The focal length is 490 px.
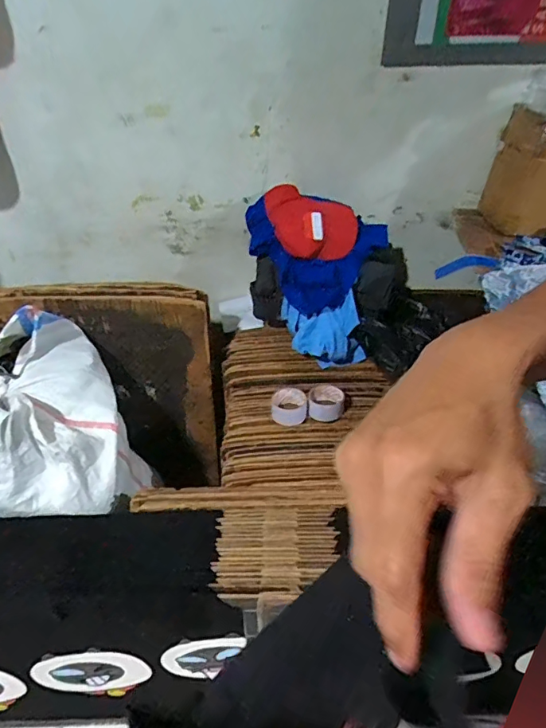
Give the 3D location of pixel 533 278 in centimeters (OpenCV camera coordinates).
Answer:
(52.7, -17.3, 98.5)

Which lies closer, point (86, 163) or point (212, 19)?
point (212, 19)

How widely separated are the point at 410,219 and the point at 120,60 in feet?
2.83

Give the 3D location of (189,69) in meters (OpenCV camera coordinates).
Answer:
(-0.205, -0.724, 1.198)

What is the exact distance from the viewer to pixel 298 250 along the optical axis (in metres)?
1.27

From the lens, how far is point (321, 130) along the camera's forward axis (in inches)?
51.83

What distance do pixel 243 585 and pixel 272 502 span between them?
6.56 inches

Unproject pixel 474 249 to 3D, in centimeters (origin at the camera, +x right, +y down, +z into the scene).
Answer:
(50.2, -28.4, 121.0)

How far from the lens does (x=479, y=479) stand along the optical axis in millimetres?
199

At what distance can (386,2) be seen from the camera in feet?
3.62

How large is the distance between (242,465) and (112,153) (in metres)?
0.90

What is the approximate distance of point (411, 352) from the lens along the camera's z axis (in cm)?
130.9

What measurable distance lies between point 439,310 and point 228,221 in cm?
69.0

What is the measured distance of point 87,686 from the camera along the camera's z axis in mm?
1037

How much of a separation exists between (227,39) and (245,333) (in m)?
0.73

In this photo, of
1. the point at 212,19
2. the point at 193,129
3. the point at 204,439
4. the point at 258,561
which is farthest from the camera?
the point at 204,439

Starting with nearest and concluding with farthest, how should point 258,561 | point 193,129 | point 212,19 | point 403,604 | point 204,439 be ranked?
point 403,604
point 258,561
point 212,19
point 193,129
point 204,439

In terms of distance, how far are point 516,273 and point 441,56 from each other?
65.6 cm

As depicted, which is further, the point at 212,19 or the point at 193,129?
the point at 193,129

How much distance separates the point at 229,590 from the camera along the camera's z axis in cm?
83.3

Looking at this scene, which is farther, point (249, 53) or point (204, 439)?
point (204, 439)

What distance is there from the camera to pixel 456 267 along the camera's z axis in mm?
1099

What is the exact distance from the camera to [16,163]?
1.31m
